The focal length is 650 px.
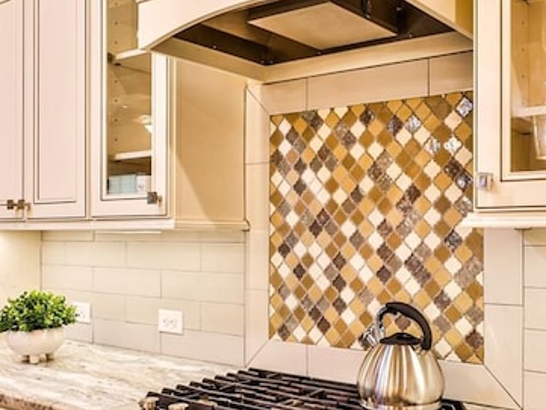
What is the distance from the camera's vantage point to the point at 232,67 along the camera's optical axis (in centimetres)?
202

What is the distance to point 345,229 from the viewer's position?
1913mm

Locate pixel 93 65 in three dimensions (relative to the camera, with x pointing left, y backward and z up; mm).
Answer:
(586, -2224, 453)

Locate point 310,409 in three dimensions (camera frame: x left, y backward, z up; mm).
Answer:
(-91, -1535, -490)

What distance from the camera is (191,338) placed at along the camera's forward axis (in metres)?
2.29

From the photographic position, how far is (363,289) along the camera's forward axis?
186 cm

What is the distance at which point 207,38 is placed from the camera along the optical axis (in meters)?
1.88

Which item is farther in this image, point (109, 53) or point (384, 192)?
point (109, 53)

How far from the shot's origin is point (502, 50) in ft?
4.39

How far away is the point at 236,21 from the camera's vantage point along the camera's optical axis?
5.98 feet

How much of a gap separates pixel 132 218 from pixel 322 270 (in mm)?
618

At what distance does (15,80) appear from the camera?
2.53m

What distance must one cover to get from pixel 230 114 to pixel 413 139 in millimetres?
650

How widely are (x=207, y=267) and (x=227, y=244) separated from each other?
0.39 feet

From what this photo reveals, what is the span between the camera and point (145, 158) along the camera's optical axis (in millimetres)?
2067

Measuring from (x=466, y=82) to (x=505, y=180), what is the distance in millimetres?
460

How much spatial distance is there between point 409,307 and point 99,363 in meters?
1.20

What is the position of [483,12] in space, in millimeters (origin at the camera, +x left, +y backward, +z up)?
(-442, -1362, 403)

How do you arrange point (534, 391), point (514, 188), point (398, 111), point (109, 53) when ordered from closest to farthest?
point (514, 188) < point (534, 391) < point (398, 111) < point (109, 53)

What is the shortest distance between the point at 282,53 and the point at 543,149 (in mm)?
970

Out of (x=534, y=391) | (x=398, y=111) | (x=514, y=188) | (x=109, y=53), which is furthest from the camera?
(x=109, y=53)

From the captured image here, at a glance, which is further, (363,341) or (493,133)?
(363,341)

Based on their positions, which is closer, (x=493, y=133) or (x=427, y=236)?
(x=493, y=133)
